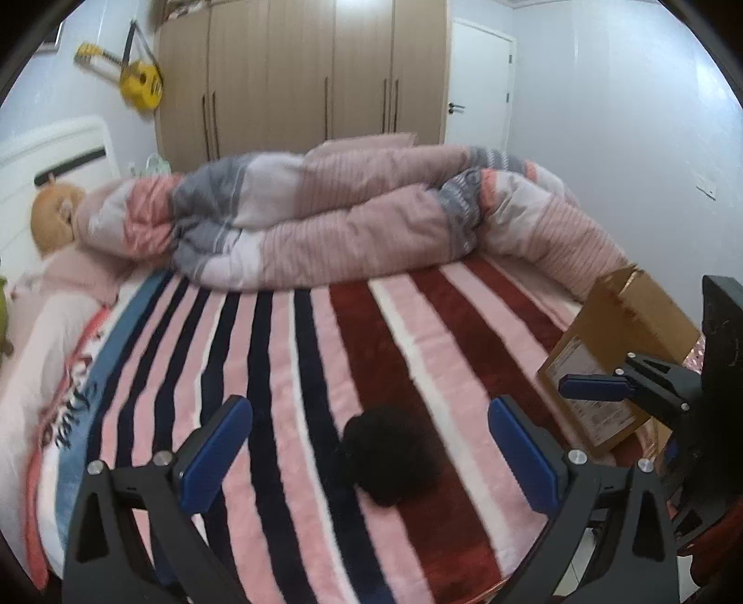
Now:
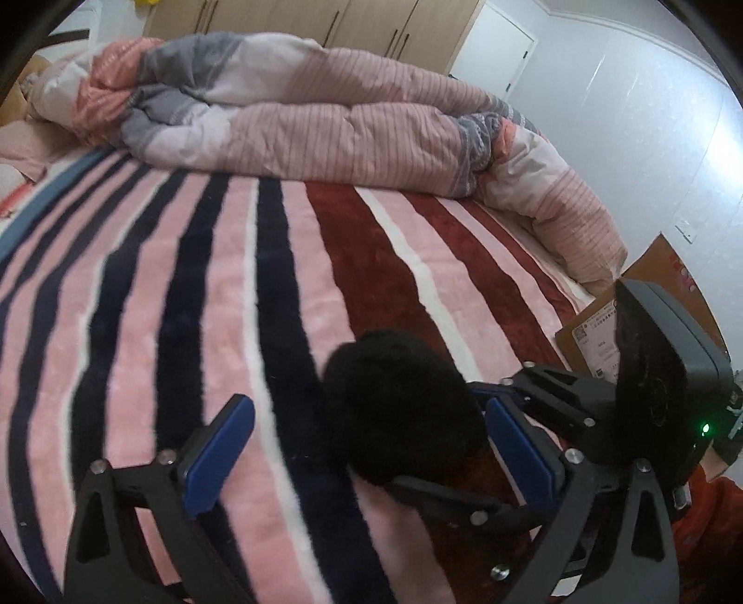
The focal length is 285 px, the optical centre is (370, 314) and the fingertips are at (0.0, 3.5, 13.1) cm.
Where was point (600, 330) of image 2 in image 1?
[565, 366]
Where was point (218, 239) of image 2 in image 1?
[272, 355]
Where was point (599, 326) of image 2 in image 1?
[564, 364]
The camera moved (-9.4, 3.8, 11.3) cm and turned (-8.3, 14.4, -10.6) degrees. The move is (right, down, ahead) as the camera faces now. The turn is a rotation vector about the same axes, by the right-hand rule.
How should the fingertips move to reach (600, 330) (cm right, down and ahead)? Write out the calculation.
Match in image 1: (565, 366)
Lens distortion: too large to triangulate
Depth ≈ 22.8 cm
Right of the camera ≈ 24.2 cm
Down from the camera ≈ 1.7 cm
From the fingertips = (right, down, depth) - fingertips = (24.2, 1.7, 22.8) - (0.0, 3.5, 13.1) = (24.2, -1.8, 9.7) cm
Is that point where the fingertips would close? no
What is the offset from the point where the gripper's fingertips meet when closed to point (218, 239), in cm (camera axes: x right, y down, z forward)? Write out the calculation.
Match in image 1: (272, 355)
Lens distortion: too large to triangulate
Depth ≈ 22.5 cm
Right of the camera ≈ -13.8 cm
Down from the camera ≈ -6.8 cm
From the fingertips = (right, down, depth) - fingertips = (-13.8, -6.8, 22.5) - (0.0, 3.5, 13.1) = (-13.8, -10.3, 9.4) cm
Is that point where the fingertips would close? no
